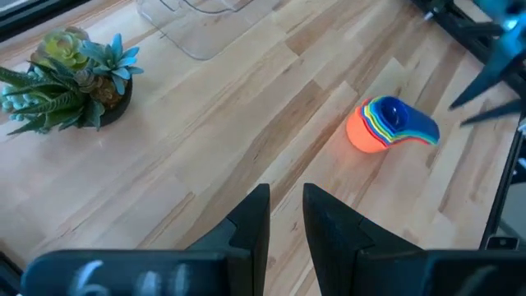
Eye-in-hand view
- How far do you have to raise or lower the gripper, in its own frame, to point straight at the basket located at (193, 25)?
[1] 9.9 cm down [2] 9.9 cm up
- 2
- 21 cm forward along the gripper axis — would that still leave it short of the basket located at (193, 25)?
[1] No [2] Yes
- 2
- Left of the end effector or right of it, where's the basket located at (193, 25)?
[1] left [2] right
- 1
